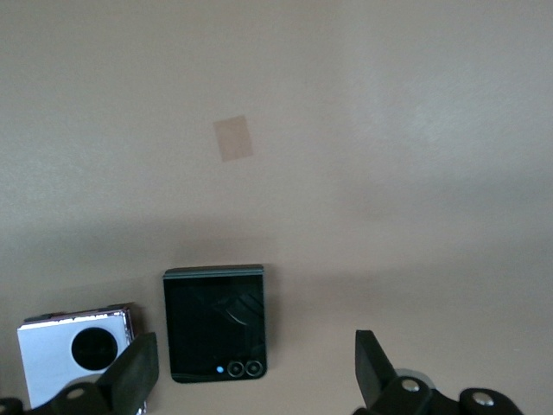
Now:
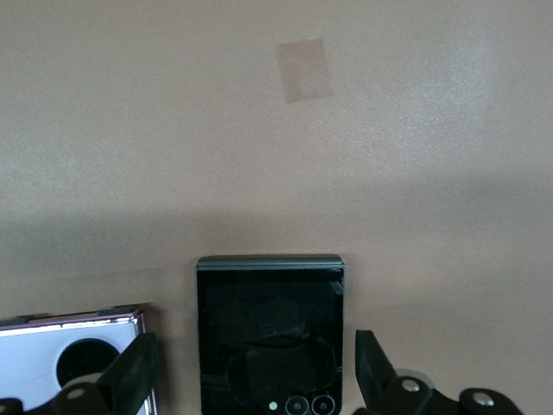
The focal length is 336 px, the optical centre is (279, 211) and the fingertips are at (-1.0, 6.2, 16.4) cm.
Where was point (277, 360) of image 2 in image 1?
[221, 338]
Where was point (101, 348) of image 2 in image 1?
[101, 334]
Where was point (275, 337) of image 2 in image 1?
[219, 322]
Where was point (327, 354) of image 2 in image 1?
[254, 332]
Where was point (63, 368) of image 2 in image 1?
[76, 348]
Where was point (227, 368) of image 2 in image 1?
[187, 345]
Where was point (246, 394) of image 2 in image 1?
[201, 362]
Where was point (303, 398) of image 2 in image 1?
[240, 363]
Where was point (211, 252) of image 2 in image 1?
[173, 264]
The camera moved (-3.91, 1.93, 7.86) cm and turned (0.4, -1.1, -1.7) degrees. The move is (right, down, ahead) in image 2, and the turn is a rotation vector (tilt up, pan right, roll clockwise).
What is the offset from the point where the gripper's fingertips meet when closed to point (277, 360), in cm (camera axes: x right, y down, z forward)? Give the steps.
Match in image 1: (221, 338)
Lens distortion: small
Without the rotation = (221, 338) rotated by (-0.4, 1.1, 1.7) degrees = (224, 339)
Disparity in x = 224 − 277 = -53 px
Pixels from centre = 224 − 279 = -55 px
Depth = (focal length × move right − pixels from centre × move ahead) ÷ disparity = (336 × (-3.91) − (-55) × 7.86) ÷ (-53) = (-1313.76 − (-432.3)) ÷ (-53) = -881.46 ÷ (-53) = 16.6 cm
Right of the camera = (x − centre x) × depth ÷ focal length = (277 − 279) × 16.6 ÷ 336 = -0.1 cm
Down from the camera = (y − centre y) × depth ÷ focal length = (360 − 211) × 16.6 ÷ 336 = 7.4 cm
From the fingertips = (right, down, depth) − fingertips = (-0.1, 7.4, 16.6) − (-1.0, 6.2, 16.4) = (0.9, 1.2, 0.2) cm
Would closing now pinch that exact spot? maybe
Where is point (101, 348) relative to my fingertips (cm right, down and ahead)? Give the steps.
Match in image 1: (101, 334)
Lens distortion: small
Without the rotation = (101, 334) rotated by (-0.4, 1.1, 1.7) degrees = (105, 330)
Disparity in y = 330 − 348 = -18 px
Pixels from centre = 330 − 211 = 119 px
Depth = (focal length × move down − pixels from centre × move ahead) ÷ disparity = (336 × 1.93 − 119 × 7.86) ÷ (-18) = (648.48 − 935.34) ÷ (-18) = -286.86 ÷ (-18) = 15.9 cm
Right of the camera = (x − centre x) × depth ÷ focal length = (101 − 279) × 15.9 ÷ 336 = -8.4 cm
Down from the camera = (y − centre y) × depth ÷ focal length = (348 − 211) × 15.9 ÷ 336 = 6.5 cm
From the fingertips = (right, down, depth) − fingertips = (-8.4, 6.5, 15.9) − (-1.0, 6.2, 16.4) = (-7.4, 0.3, -0.5) cm
Would closing now pinch that exact spot? no
